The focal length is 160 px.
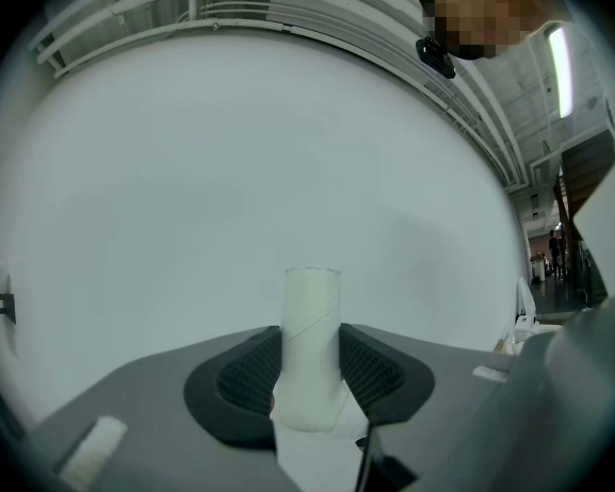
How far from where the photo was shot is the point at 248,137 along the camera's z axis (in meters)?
0.321

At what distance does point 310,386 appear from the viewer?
3.19 inches

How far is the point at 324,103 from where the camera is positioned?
0.431m

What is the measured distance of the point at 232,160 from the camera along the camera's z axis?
0.299 meters

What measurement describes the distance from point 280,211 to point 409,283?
348 millimetres

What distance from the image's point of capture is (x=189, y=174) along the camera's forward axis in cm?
26.7

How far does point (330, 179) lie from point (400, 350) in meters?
0.359

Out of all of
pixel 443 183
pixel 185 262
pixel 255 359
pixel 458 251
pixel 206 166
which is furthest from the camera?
pixel 443 183

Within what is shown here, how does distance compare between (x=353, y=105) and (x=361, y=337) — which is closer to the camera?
(x=361, y=337)

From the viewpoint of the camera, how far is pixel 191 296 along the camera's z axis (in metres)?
0.229

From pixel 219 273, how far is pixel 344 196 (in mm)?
301

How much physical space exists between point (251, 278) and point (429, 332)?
1.520ft

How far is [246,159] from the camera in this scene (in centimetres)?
30.7

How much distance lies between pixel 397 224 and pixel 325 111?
1.355 ft

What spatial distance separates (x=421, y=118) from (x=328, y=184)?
0.951 meters

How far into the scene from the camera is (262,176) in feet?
1.012

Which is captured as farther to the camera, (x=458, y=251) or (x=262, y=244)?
(x=458, y=251)

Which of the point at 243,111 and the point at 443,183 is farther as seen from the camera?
the point at 443,183

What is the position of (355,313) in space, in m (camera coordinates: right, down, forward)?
(0.096, 0.136, 0.299)

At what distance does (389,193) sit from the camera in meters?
0.399

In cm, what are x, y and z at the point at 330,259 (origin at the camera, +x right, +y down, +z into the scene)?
(4.6, 2.6, 30.9)

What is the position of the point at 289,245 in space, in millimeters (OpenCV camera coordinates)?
(-33, -1, 293)

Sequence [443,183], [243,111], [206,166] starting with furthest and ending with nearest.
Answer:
[443,183] → [243,111] → [206,166]
